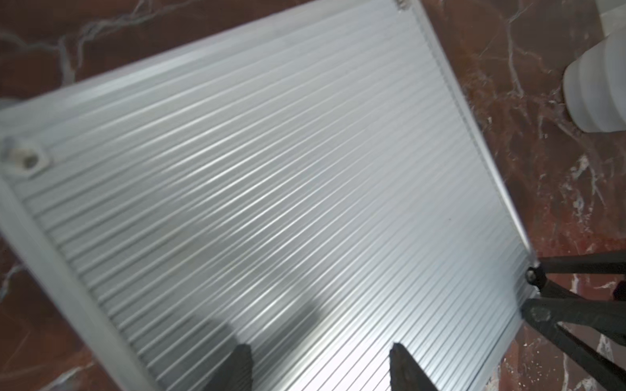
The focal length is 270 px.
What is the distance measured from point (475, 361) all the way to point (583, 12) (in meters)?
0.525

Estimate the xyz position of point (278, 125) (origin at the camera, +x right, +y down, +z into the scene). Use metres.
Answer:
(-0.015, -0.028, 0.119)

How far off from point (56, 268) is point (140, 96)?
5.8cm

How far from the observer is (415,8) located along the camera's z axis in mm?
168

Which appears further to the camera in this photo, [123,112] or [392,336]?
[392,336]

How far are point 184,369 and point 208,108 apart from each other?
0.294 ft

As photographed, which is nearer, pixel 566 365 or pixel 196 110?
pixel 196 110

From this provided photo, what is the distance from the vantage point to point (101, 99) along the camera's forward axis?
9.3 cm

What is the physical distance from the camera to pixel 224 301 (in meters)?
0.099

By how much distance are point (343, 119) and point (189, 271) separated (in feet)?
0.305

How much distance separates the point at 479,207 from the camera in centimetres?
16.6

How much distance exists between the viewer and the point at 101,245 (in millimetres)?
87

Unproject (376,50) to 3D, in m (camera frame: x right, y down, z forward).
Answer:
(0.035, -0.075, 0.150)

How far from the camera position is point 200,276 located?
0.319ft

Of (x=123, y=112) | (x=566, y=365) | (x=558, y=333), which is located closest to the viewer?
(x=123, y=112)

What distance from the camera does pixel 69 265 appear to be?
0.083 meters

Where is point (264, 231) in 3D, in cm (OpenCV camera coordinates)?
(-2.0, 1.4, 10.9)

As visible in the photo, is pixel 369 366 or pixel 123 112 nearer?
pixel 123 112

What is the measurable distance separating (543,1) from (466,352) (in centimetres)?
43.6

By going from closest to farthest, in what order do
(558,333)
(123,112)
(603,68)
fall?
(123,112) → (558,333) → (603,68)

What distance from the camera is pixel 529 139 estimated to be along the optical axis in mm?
299

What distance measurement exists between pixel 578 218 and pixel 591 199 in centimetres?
4.4

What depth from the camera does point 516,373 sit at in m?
0.243
